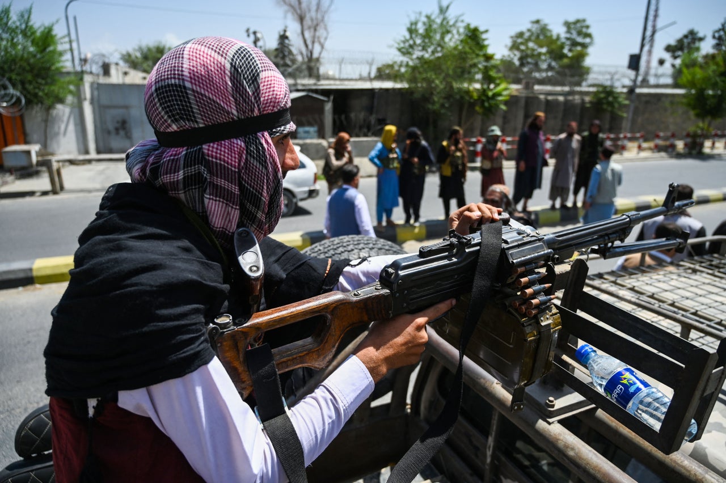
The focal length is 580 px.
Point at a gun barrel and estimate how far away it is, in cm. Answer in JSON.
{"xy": [607, 228], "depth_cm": 137.2}
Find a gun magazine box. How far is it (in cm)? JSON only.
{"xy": [505, 340], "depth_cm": 116.6}
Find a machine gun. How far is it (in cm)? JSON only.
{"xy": [446, 278], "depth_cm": 114.9}
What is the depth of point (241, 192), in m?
1.00
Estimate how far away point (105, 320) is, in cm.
83.2
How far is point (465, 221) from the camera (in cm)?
134.4
